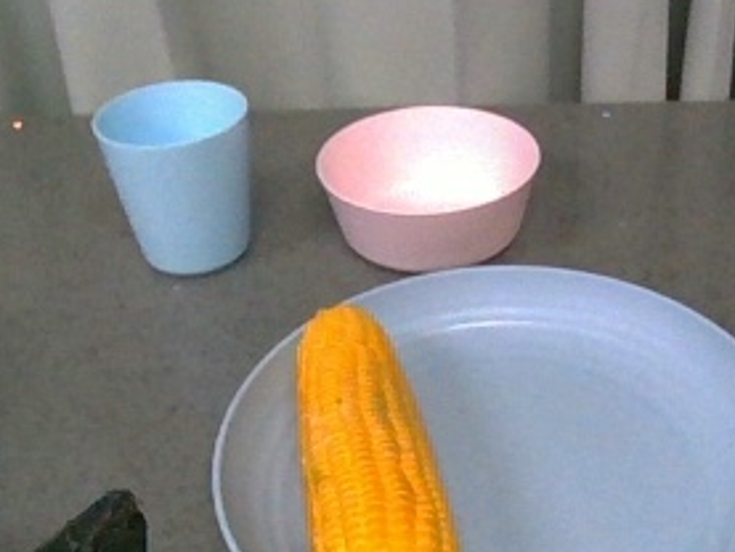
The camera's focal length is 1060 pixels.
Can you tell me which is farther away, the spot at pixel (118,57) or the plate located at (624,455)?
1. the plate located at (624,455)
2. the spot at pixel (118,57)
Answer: 2.
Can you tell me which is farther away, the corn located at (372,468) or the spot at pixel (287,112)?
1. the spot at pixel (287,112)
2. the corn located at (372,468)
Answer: 1.
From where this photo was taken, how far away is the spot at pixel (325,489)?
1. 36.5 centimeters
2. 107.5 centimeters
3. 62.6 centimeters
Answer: 1.
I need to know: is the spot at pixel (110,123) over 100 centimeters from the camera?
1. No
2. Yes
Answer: 1.
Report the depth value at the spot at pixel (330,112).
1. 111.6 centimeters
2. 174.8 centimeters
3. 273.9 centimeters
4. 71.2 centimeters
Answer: 4.
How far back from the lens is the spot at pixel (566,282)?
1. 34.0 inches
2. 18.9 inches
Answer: 2.
